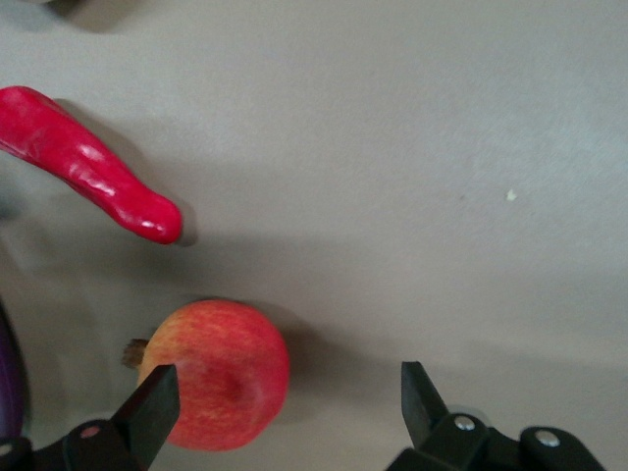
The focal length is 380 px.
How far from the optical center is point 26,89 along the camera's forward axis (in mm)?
200

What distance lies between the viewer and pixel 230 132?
0.23m

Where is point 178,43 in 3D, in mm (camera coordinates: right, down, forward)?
(-84, -118, 229)

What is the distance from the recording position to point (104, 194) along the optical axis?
0.20m

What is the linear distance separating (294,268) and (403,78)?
125mm

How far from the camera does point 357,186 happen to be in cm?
21.8

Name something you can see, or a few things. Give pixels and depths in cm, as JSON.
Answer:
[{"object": "red apple", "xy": [218, 373], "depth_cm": 17.5}]

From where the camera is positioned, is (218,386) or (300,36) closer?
(218,386)

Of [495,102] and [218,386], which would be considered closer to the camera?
[218,386]

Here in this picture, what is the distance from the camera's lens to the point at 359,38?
0.699 feet

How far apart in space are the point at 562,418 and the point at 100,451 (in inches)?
8.97

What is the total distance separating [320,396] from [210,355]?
0.278 ft

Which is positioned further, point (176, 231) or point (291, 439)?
point (291, 439)

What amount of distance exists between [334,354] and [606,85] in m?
0.21

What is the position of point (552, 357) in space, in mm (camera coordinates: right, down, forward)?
(131, 67, 208)

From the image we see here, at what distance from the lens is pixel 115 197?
20.3 centimetres

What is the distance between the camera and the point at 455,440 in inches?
3.93

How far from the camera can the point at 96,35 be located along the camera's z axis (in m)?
0.24
